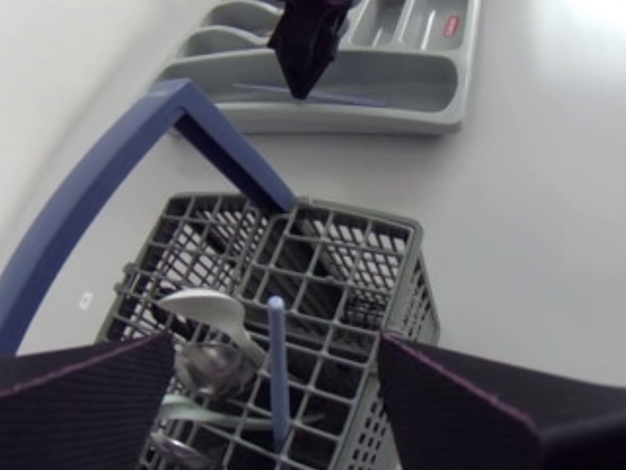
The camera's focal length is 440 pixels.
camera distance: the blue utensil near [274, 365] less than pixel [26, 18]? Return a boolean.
true

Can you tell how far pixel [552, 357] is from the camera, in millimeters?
It's 238 millimeters away.

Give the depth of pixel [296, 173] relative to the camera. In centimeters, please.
It's about 39.4 centimeters away.

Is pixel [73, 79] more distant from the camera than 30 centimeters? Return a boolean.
true

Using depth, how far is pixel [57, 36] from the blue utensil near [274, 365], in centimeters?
Straight line: 73.1 centimeters.

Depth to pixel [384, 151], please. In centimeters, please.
I'd estimate 37.0 centimeters.

